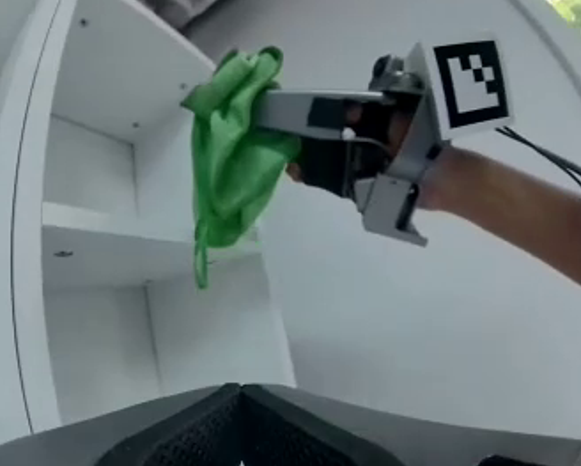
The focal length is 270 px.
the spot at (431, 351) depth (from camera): 552 millimeters
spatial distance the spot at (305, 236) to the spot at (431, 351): 403 millimeters
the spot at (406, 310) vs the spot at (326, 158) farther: The spot at (406, 310)
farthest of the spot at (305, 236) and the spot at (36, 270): The spot at (305, 236)
